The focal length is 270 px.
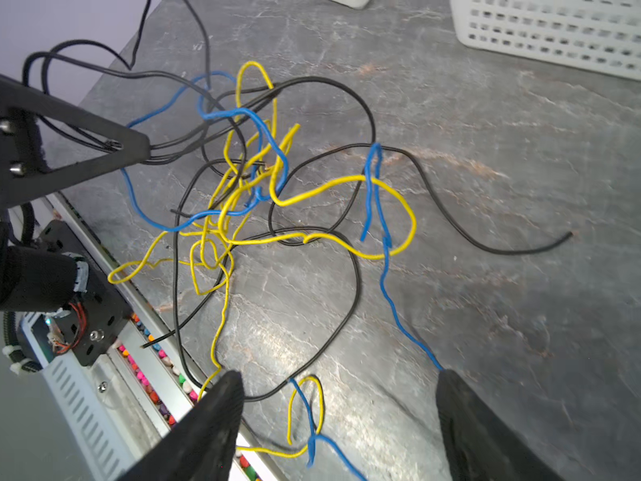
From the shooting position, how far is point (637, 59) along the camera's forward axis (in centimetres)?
18.2

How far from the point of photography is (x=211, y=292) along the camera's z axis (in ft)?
0.96

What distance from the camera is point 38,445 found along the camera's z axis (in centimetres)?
31.4

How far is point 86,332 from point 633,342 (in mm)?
498

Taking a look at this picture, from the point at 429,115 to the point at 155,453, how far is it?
29.2 centimetres

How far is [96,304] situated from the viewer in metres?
0.33

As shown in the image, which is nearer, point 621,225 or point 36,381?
point 621,225

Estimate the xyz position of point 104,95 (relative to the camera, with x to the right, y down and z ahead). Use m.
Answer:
(-0.342, -0.217, 0.448)

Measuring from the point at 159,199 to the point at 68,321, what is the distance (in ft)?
0.53

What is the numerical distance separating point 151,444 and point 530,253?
0.37 meters

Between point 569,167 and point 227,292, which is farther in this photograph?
point 227,292

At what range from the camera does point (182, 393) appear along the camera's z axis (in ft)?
0.91

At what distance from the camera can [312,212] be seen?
0.28 m

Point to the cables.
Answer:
(370,178)

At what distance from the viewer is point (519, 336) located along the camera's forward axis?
19.4 centimetres

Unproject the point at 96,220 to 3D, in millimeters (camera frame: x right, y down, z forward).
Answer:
(-294, -26, 379)

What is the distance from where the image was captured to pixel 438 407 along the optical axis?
7.7cm

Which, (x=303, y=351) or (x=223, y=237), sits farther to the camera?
(x=223, y=237)
